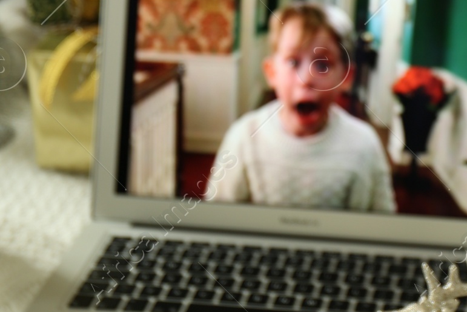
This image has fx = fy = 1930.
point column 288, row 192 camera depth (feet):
4
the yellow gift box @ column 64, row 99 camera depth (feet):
5
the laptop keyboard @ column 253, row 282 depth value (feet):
4
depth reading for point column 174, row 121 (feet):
4
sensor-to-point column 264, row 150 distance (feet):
4
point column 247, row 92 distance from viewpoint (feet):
4
